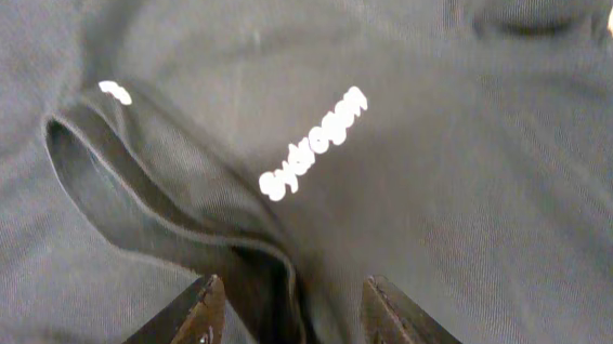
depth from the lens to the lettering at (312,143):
16.5 centimetres
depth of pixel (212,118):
16.7 centimetres
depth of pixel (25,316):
15.3 centimetres
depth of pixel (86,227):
15.7 centimetres
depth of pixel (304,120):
16.6 centimetres
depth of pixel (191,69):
16.9 centimetres
